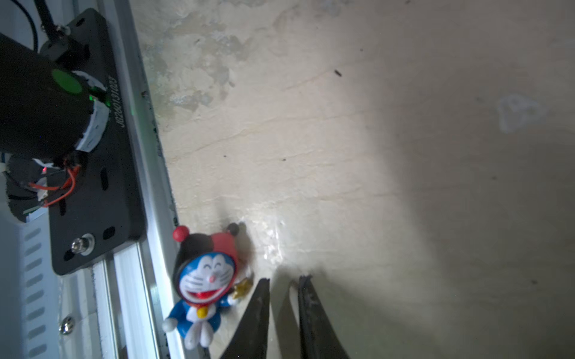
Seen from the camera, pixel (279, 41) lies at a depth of 12.7 cm.
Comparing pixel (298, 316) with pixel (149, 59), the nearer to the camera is pixel (298, 316).
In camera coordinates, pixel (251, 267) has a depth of 10.8 cm.
